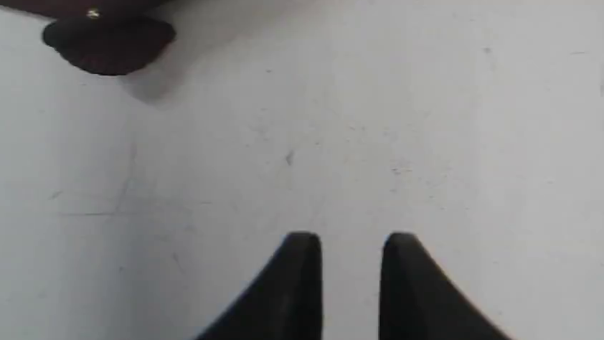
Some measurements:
- What is the depth value of pixel (169, 272)? In centimetres, please. Answer in JSON.
- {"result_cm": 32.1}
- Find the real distance, not the image one, between pixel (557, 251) and pixel (145, 262). In centimetres, please. Answer in JSON.
- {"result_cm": 19.1}
- Does pixel (145, 262) fall at a range of less than 60 cm from the camera? Answer in JSON.
- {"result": true}
- I want to know how far pixel (341, 333) is from the camera. In centimetres, please. Answer in JSON.
- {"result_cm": 30.9}
